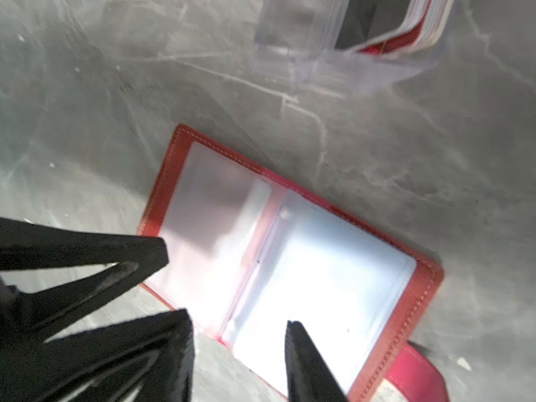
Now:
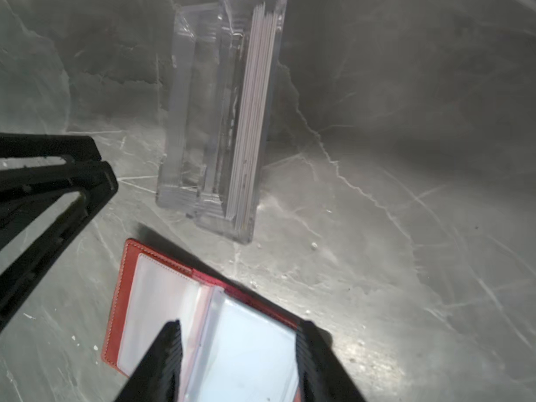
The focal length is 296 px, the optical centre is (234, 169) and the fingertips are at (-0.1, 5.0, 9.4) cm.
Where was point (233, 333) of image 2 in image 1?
[309, 247]
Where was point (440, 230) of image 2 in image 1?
out of view
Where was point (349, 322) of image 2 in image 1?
[470, 242]
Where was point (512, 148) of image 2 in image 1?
out of view
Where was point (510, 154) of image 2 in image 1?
out of view
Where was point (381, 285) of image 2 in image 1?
[526, 197]
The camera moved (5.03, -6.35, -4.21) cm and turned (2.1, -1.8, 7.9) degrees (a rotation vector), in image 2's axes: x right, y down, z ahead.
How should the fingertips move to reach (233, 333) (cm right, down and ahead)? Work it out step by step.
In image 1: (309, 247)
Lens distortion: small
With the camera's turn undone = (309, 247) rotated by (-2.1, 1.8, -7.9) degrees = (331, 247)
Disparity in x = 331 − 233 = 98 px
Pixels from centre = 331 − 234 = 97 px
Depth = (focal length × move right − pixels from centre × move ahead) ÷ disparity = (296 × 5.03 − 97 × (-4.21)) ÷ 98 = (1488.88 − (-408.37)) ÷ 98 = 1897.25 ÷ 98 = 19.4 cm
Right of the camera ≈ -0.1 cm
Down from the camera ≈ 10.1 cm
From the fingertips = (right, down, depth) − fingertips = (-0.1, 10.1, 19.4) − (-0.1, 5.0, 9.4) = (0.0, 5.1, 10.0) cm
Between the fingers? no
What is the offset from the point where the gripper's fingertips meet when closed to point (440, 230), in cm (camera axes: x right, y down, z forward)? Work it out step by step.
In image 1: out of view, so can't triangulate
Depth by eye ≈ 15.5 cm
Right of the camera ≈ 10.8 cm
Down from the camera ≈ 3.0 cm
From the fingertips = (right, down, depth) − fingertips = (10.8, 3.0, 15.5) − (-0.1, 5.0, 9.4) = (10.9, -2.0, 6.1) cm
Between the fingers? no
